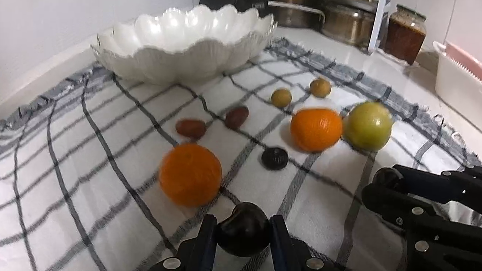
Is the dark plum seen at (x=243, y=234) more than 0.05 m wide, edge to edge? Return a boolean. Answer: False
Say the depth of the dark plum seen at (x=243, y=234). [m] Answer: 0.105
